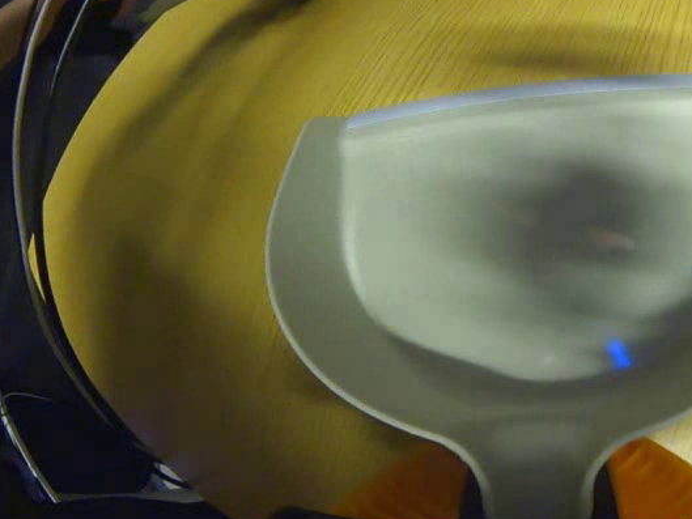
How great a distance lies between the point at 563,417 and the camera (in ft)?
0.363

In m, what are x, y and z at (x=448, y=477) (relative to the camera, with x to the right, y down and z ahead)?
(0.022, 0.071, 0.104)

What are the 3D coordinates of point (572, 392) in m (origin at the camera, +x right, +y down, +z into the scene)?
(0.073, 0.054, 0.121)

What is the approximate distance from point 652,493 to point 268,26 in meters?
0.393

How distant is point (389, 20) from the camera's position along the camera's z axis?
0.225 meters

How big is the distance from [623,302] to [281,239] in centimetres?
13.3

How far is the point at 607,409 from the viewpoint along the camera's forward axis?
0.105 meters

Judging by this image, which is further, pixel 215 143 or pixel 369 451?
pixel 215 143

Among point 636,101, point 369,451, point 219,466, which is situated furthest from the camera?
point 219,466

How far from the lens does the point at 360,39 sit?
9.09 inches

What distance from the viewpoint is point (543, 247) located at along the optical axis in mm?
141

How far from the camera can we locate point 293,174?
0.182 m

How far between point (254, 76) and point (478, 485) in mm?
301

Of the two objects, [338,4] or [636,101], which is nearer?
[636,101]

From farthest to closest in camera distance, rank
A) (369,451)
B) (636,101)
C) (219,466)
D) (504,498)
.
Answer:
(219,466)
(369,451)
(636,101)
(504,498)

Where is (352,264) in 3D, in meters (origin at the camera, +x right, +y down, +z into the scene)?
(0.003, 0.003, 0.184)

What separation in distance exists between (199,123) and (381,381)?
258mm

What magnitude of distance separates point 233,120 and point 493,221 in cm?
20.4

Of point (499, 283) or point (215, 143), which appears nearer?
point (499, 283)

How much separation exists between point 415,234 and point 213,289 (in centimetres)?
13.1

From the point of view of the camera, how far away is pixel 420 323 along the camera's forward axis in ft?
0.530

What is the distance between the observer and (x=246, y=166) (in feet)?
0.811

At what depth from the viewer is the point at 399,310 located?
168 mm
